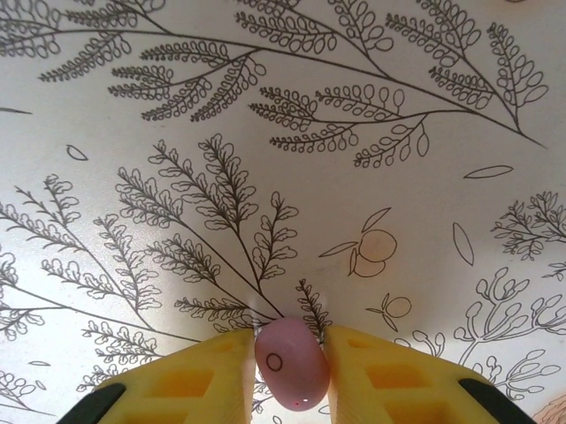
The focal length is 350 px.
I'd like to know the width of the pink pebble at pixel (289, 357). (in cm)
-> 1.6 centimeters
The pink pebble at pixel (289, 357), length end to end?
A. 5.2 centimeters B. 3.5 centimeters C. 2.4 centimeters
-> C
